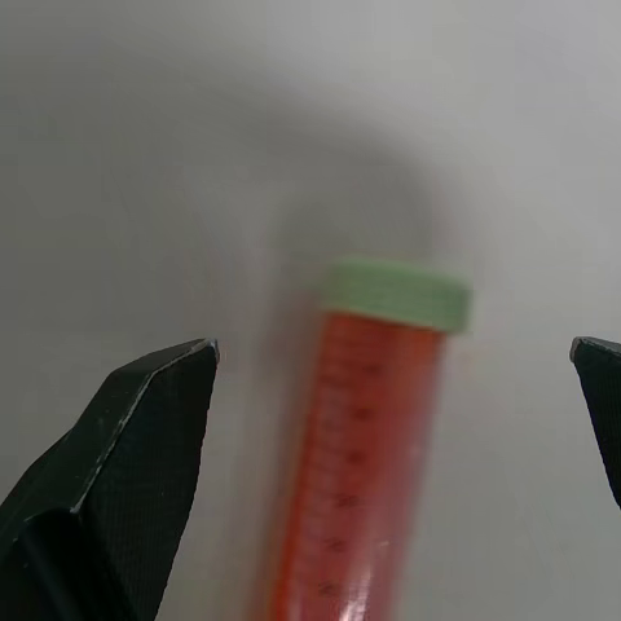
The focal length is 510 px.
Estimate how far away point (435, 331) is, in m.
0.122
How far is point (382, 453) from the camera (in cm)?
11.6
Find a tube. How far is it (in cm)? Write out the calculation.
Pixel: (356, 479)
Edges: (301, 436), (421, 457)
Apparent size = √((421 - 301)² + (457 - 436)²) = 122 px
Real size ≈ 3.0 cm
Distance from the camera = focal length · real size / apparent size = 510 · 3.0 / 122 = 12.5 cm
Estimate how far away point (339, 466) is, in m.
0.115
